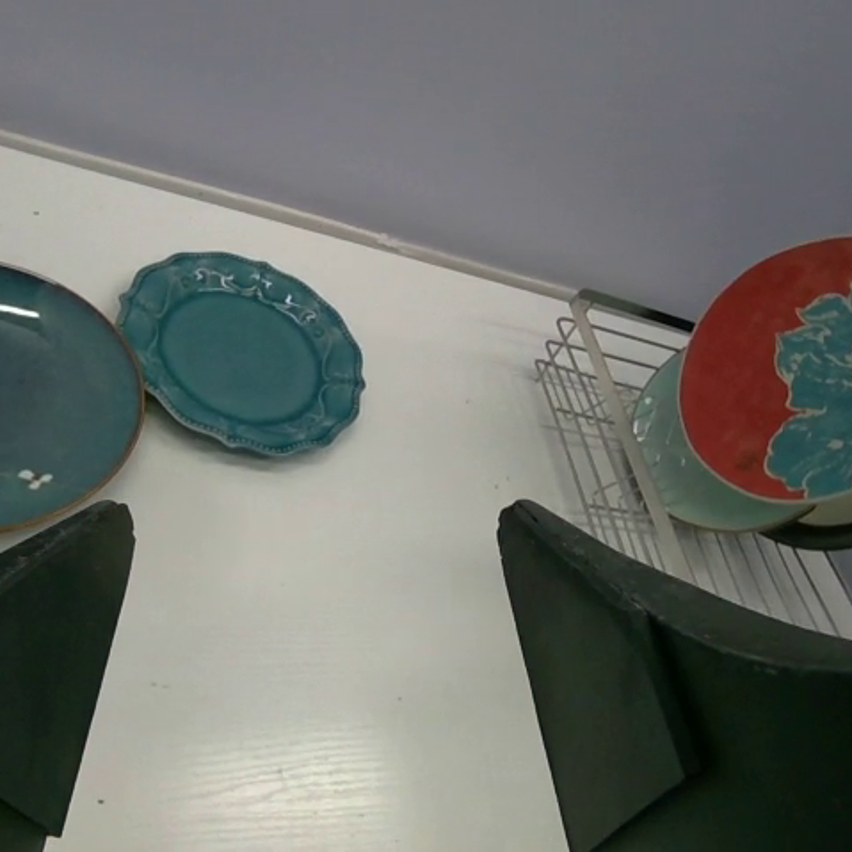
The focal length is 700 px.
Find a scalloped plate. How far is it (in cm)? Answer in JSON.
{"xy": [249, 358], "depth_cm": 56.5}
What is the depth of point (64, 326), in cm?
49.0
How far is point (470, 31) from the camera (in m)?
0.60
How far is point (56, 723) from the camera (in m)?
0.11
